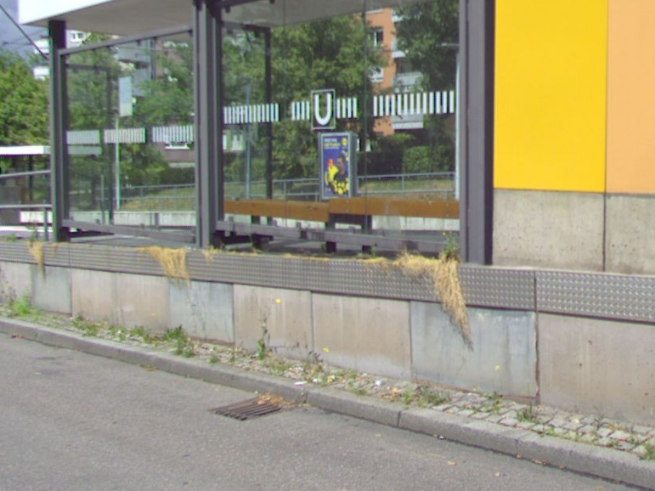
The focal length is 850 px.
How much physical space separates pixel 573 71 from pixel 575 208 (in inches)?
32.7

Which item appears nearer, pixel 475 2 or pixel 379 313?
pixel 475 2

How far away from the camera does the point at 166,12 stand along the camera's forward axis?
33.7 ft

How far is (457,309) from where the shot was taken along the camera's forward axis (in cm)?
584

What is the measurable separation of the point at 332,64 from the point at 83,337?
102 ft

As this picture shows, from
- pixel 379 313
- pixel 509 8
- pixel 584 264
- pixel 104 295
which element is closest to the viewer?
pixel 584 264

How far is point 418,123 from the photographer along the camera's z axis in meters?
64.7

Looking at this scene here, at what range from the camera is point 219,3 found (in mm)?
8283

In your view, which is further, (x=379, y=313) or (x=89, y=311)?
(x=89, y=311)

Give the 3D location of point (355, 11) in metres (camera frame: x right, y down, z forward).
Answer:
(0.33, -2.64, 9.83)

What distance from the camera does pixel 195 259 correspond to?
8.56 meters

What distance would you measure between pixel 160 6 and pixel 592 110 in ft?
20.5

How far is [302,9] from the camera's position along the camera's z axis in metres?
9.72

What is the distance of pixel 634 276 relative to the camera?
470 centimetres

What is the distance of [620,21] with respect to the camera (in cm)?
473

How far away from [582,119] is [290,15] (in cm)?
591

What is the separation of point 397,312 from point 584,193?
1877 millimetres

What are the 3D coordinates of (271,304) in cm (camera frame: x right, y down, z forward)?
(-45, 49, 765)

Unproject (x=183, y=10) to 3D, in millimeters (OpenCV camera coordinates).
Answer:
(-1611, -2620, 10053)

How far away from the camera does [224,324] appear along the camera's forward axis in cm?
831

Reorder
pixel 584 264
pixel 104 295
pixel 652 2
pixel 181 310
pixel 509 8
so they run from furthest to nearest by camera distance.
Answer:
pixel 104 295 → pixel 181 310 → pixel 509 8 → pixel 584 264 → pixel 652 2

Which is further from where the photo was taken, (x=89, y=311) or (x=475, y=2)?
(x=89, y=311)

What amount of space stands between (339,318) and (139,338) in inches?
121
